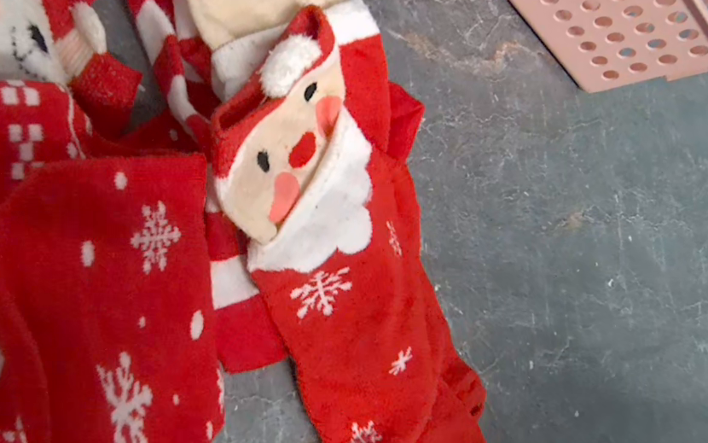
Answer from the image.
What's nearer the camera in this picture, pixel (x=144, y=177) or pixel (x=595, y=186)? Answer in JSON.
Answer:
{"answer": "pixel (x=144, y=177)"}
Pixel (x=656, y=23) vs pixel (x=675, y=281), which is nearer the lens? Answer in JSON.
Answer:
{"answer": "pixel (x=656, y=23)"}
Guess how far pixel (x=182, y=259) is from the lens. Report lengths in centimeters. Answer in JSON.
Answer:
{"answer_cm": 14.9}
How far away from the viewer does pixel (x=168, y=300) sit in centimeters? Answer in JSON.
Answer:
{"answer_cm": 14.5}
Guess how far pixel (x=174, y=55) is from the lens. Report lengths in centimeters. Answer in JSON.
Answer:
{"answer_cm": 17.9}
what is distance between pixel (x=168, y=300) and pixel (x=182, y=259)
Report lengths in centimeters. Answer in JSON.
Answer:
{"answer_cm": 1.1}
